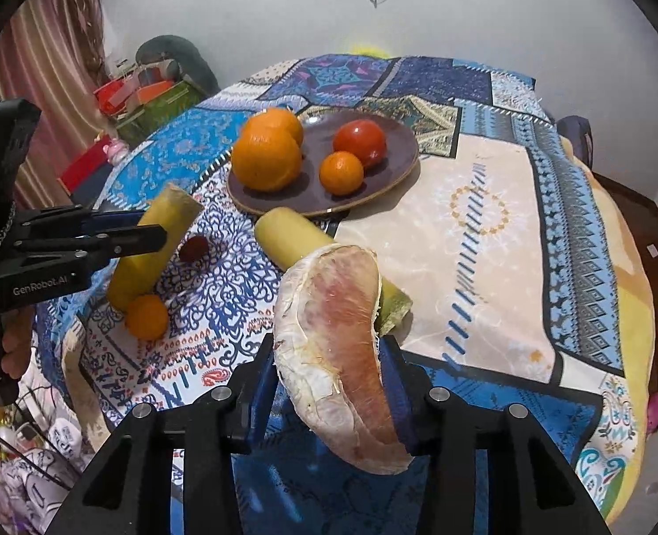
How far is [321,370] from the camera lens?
0.291ft

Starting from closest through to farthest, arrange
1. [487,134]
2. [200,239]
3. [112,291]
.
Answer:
[112,291] < [200,239] < [487,134]

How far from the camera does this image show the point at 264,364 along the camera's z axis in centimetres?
9.3

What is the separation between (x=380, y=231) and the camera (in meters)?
0.202

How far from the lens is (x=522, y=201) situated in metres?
0.201

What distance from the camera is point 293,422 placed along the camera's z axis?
0.128m

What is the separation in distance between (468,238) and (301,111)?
0.332 meters

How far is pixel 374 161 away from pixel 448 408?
212mm

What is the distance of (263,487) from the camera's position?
0.103m

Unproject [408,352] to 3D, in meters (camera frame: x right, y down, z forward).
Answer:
(0.047, 0.050, 0.151)

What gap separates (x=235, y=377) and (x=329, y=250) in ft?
0.231

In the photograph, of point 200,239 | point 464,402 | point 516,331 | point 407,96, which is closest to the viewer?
point 464,402

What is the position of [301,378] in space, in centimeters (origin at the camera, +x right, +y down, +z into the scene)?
(-0.9, 3.8, 8.8)

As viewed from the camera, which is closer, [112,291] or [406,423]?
[406,423]

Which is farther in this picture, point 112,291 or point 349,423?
point 112,291

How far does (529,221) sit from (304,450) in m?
0.240

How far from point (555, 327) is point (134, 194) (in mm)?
497

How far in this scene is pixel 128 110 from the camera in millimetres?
1024

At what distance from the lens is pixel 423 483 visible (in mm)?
103

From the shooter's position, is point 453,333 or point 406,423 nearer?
point 406,423

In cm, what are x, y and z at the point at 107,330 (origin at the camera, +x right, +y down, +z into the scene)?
(-18.4, 5.0, 16.7)

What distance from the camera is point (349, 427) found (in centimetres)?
8.0
